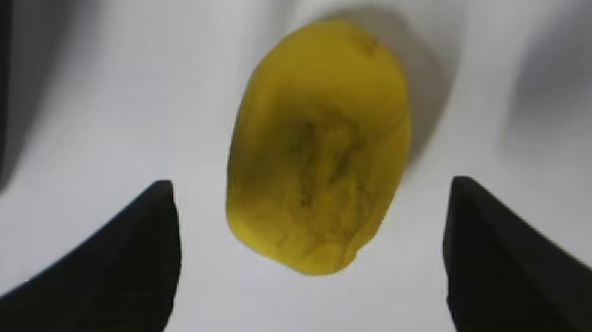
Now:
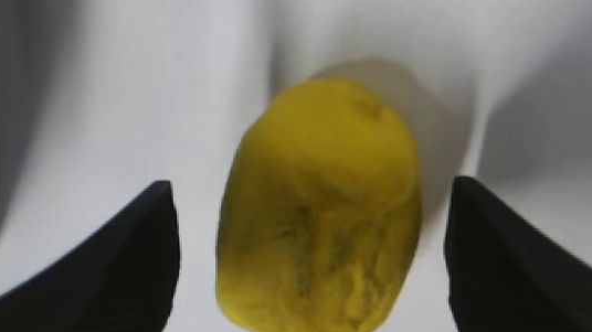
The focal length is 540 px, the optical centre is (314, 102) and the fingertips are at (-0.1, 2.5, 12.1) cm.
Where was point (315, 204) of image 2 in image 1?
[319, 123]
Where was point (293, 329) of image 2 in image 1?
[294, 236]
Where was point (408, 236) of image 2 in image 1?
[397, 154]
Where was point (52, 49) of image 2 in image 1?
out of view
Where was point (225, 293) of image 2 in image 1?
[236, 208]
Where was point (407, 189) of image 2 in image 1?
[398, 112]
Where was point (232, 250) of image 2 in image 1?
[243, 167]
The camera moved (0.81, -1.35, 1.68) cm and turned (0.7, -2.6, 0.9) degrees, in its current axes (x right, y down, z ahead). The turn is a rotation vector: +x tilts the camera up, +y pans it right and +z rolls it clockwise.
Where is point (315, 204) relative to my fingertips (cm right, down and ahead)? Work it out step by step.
Same point in image 1: (319, 123)
Lens distortion: small
With the camera's turn undone = (319, 123) rotated by (-0.7, 2.6, -0.9) degrees = (344, 129)
Parallax in y = 129 - 204 = -75 px
Pixels from centre = 129 - 102 = 27 px
Depth = (focal length × move down - pixels from centre × move ahead) / parallax = (540 × (-1.35) - 27 × 1.68) / (-75) = (-729 - 45.36) / (-75) = -774.36 / (-75) = 10.3 cm
Right of the camera = (x - centre x) × depth / focal length = (315 - 314) × 10.3 / 540 = 0.0 cm
Down from the camera = (y - centre y) × depth / focal length = (204 - 102) × 10.3 / 540 = 1.9 cm
From the fingertips = (right, down, depth) - fingertips = (0.0, 1.9, 10.3) - (-0.1, 2.5, 12.1) = (0.1, -0.6, -1.8) cm
Would the fingertips close on that exact spot? maybe
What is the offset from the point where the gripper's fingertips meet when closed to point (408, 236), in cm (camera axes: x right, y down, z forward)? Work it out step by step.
Same point in image 1: (397, 154)
Lens distortion: small
With the camera's turn undone = (397, 154) rotated by (-0.7, 2.6, -0.9) degrees = (423, 160)
Parallax in y = 160 - 236 = -76 px
Pixels from centre = 160 - 102 = 58 px
Depth = (focal length × move down - pixels from centre × move ahead) / parallax = (540 × (-1.35) - 58 × 1.68) / (-76) = (-729 - 97.44) / (-76) = -826.44 / (-76) = 10.9 cm
Right of the camera = (x - centre x) × depth / focal length = (408 - 314) × 10.9 / 540 = 1.9 cm
Down from the camera = (y - centre y) × depth / focal length = (236 - 102) × 10.9 / 540 = 2.7 cm
From the fingertips = (right, down, depth) - fingertips = (1.9, 2.7, 10.9) - (-0.1, 2.5, 12.1) = (2.0, 0.2, -1.2) cm
Would the fingertips close on that exact spot? yes
